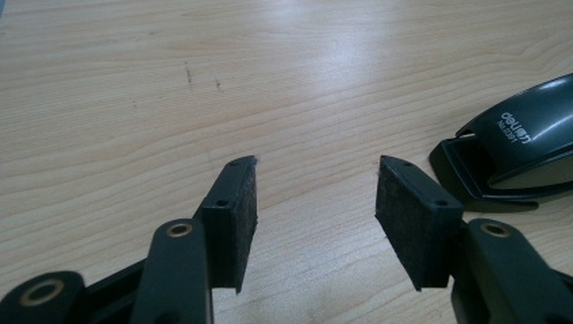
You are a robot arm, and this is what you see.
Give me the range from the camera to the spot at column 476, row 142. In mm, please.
approx. 183 mm
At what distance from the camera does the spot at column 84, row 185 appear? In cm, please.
approx. 17.6 cm
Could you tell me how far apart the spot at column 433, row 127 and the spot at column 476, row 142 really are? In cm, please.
approx. 4.0 cm
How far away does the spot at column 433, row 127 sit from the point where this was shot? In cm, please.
approx. 22.0 cm
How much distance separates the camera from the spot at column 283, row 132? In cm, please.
approx. 20.9 cm
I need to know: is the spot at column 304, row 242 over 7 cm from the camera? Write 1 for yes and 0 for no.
1
